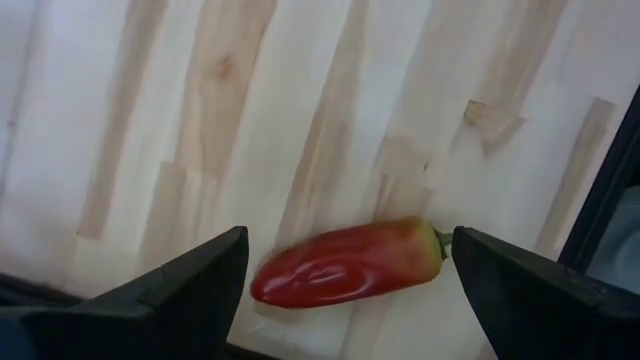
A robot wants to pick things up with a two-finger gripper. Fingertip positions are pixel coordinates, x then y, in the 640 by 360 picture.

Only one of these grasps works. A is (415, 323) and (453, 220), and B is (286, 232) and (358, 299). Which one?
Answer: B

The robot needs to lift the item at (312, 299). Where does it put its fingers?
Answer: [[350, 202], [372, 303]]

